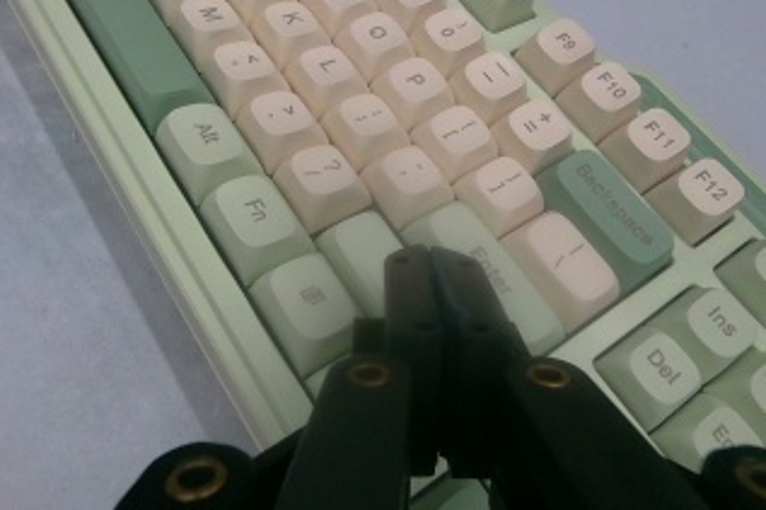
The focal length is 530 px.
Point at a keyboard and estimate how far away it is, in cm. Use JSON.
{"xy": [325, 126], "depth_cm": 13.2}
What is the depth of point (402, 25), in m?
0.149
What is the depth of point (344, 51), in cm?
14.5
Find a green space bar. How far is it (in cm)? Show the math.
Pixel: (136, 44)
Edge pixels: (108, 64), (165, 28)
Span in the image = sqrt((165 - 108)^2 + (64 - 28)^2) = 67 px
Actual span: about 1.7 cm
Depth = focal length * actual span / span in the image = 530 * 1.7 / 67 = 13.4 cm
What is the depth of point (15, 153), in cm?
13.9
